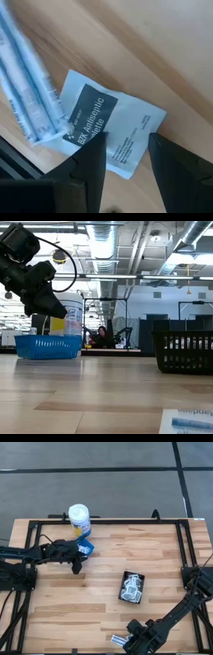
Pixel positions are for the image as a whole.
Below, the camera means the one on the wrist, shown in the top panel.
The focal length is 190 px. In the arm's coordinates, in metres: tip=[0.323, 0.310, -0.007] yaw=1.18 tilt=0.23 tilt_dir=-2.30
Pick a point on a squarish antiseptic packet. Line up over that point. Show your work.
Squarish antiseptic packet: at (110, 133)
Where the gripper would land: (130, 140)
Gap right in the image: about -0.011 m
Gap up in the image: about 0.005 m
Image right, in the arm's axes = (cos(yaw), sin(yaw)) = (cos(1.18), sin(1.18)) = (0.381, 0.925)
Image up, in the arm's axes = (-sin(yaw), cos(yaw)) = (-0.925, 0.381)
Move = gap right * image right + gap up * image up = -0.011 * (0.381, 0.925) + 0.005 * (-0.925, 0.381) = (-0.009, -0.008) m
Goal = tip + move = (0.323, 0.310) + (-0.009, -0.008) = (0.314, 0.302) m
Length of the move = sqrt((-0.009)^2 + (-0.008)^2) = 0.012 m
Lined up already (within 0.02 m)? 0.012 < 0.02, so yes
